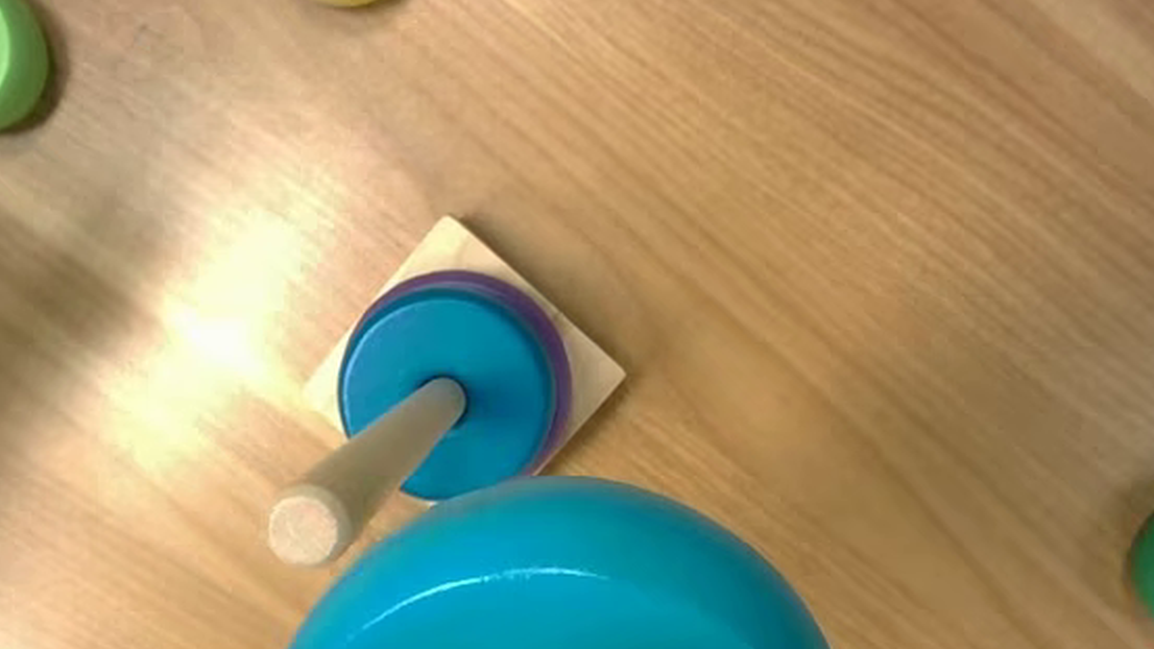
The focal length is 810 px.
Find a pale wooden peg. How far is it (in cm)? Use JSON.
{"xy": [320, 514], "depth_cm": 12.2}
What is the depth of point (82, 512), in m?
0.319
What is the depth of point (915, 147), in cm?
28.5
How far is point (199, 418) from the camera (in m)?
0.310
